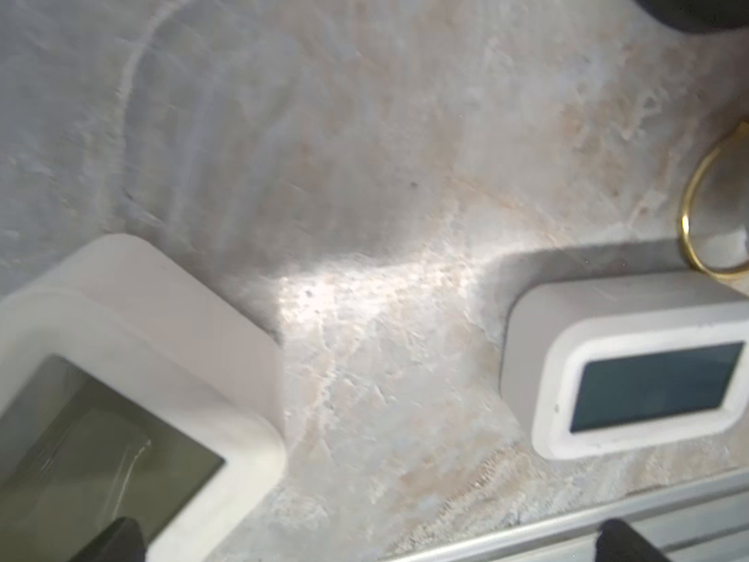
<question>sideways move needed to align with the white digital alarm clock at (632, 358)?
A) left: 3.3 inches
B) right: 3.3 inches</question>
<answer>B) right: 3.3 inches</answer>
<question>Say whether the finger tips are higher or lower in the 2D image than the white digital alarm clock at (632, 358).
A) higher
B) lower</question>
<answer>B) lower</answer>
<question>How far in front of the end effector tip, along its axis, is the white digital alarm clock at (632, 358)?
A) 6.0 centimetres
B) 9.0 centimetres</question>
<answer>A) 6.0 centimetres</answer>
